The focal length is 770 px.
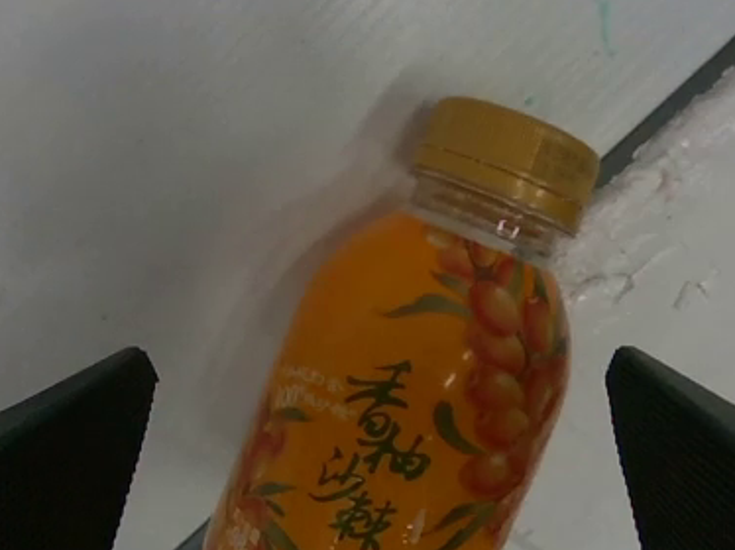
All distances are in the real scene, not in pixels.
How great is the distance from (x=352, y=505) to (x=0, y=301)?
0.298ft

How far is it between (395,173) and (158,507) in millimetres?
110

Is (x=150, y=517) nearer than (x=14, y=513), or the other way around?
(x=14, y=513)

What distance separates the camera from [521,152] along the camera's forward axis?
15.1cm

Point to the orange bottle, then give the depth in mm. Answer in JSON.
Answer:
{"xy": [399, 462], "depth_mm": 146}

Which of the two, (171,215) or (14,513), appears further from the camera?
(171,215)

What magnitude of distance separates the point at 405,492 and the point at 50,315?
0.299 feet

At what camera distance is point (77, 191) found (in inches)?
6.59

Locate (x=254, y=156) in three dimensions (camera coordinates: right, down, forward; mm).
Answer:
(-25, -27, 174)

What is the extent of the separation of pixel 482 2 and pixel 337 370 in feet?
0.29

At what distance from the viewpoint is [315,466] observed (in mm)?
150

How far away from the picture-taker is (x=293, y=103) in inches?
6.76

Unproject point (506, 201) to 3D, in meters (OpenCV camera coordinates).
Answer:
(0.028, -0.015, 0.153)

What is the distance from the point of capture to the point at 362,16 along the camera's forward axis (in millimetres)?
167

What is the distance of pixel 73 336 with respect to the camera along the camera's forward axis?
181mm

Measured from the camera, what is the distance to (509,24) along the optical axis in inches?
6.99

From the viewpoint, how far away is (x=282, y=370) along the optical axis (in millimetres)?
161

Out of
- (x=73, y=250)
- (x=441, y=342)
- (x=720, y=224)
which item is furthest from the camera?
(x=720, y=224)
